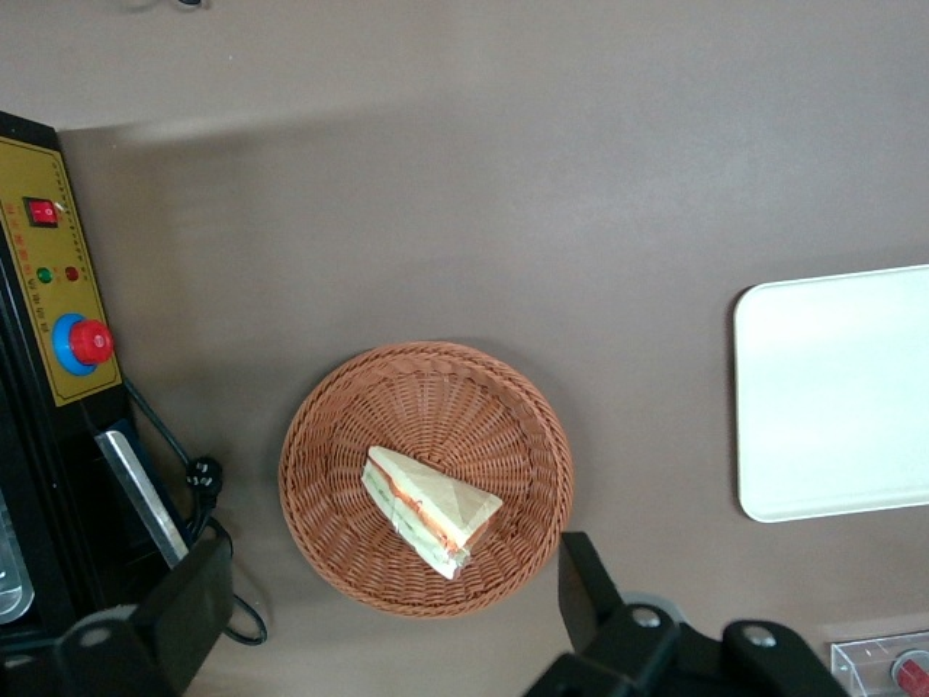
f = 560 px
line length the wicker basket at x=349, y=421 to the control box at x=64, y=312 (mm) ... 278
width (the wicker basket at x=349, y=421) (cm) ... 29.4
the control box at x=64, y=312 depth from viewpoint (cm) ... 50.8
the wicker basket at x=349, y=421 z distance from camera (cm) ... 59.6
